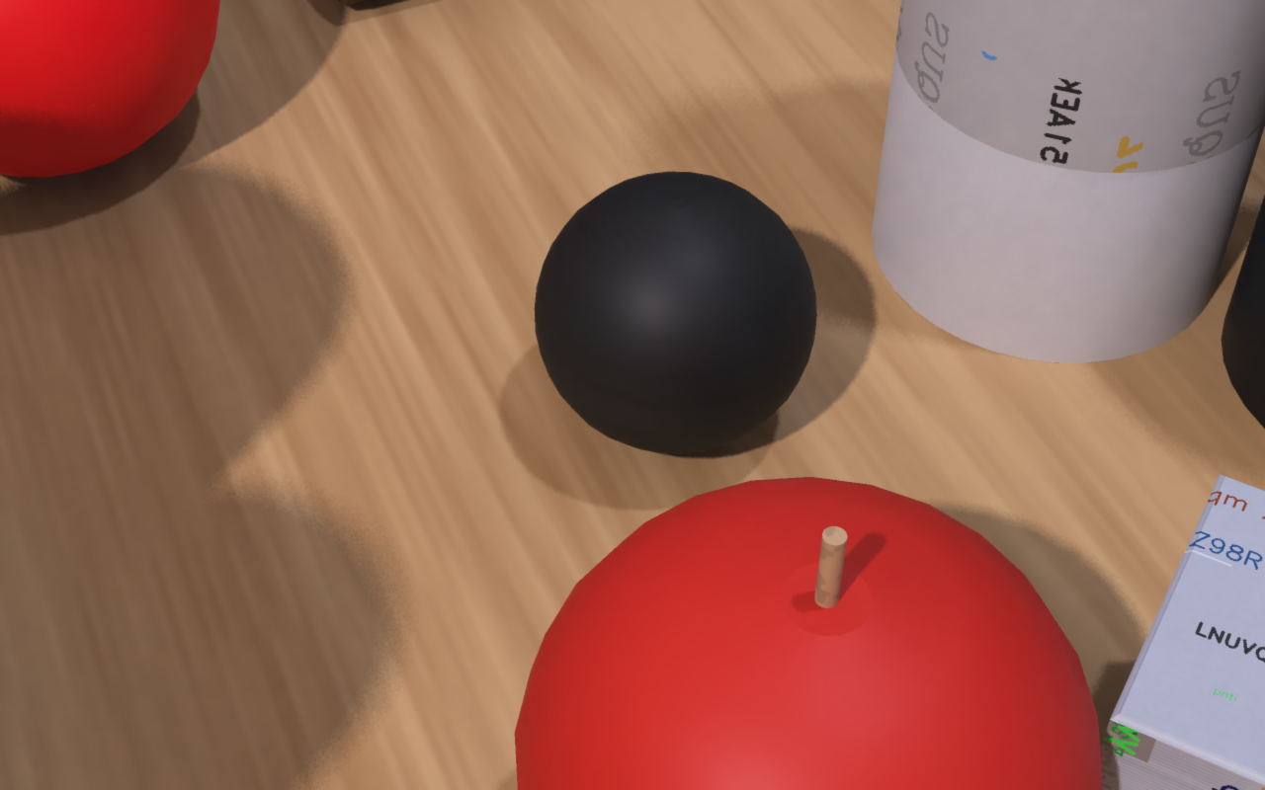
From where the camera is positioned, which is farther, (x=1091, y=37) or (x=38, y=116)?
(x=38, y=116)

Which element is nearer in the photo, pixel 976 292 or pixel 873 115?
pixel 976 292

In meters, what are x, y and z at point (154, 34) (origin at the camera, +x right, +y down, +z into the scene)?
(-0.079, -0.060, 0.310)

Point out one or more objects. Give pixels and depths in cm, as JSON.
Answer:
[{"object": "ball", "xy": [675, 312], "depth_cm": 26.2}]

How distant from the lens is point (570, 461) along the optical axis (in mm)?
291

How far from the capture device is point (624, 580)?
204 mm

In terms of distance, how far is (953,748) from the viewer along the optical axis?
187mm

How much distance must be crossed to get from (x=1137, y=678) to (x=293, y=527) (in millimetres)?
129

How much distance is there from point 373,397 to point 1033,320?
0.352ft

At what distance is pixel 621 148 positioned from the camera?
346mm

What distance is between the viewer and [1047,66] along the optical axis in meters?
0.27

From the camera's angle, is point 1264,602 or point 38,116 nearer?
point 1264,602

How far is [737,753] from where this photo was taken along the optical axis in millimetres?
186

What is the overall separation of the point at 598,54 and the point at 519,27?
0.060ft

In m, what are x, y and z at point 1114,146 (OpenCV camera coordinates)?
(0.071, -0.037, 0.275)

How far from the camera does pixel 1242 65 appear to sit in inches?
10.64

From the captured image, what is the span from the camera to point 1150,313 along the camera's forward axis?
0.30 meters

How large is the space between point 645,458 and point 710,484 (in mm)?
11
